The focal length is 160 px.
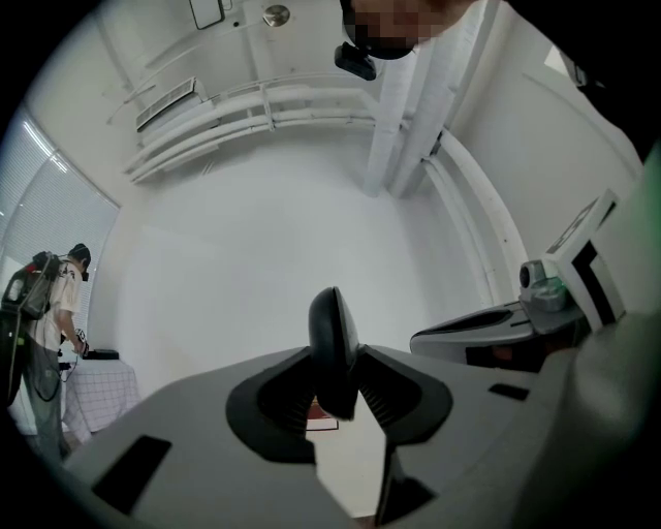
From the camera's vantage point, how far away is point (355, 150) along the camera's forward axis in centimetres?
128.3

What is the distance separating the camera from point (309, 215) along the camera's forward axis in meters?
1.000

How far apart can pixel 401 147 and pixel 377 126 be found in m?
0.270

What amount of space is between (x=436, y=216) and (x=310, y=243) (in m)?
0.952

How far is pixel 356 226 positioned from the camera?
96.9 cm

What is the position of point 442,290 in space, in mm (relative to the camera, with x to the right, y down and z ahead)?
(669, 145, 826)

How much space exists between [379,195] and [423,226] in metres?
0.393

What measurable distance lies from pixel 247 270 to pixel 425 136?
1250 millimetres

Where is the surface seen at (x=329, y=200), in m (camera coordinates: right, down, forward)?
(-0.019, -0.468, 1.044)

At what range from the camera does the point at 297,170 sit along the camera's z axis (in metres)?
1.167

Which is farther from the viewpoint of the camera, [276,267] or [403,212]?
[403,212]

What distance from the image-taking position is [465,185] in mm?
555

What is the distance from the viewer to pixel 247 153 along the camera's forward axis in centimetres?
131.2

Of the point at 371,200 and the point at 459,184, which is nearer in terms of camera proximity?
the point at 459,184

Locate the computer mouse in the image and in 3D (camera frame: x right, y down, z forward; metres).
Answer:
(332,336), at (0.000, 0.041, 0.086)

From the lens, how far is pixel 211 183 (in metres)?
1.172

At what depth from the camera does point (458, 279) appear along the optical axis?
2.782 feet

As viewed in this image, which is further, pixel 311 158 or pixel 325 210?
pixel 311 158
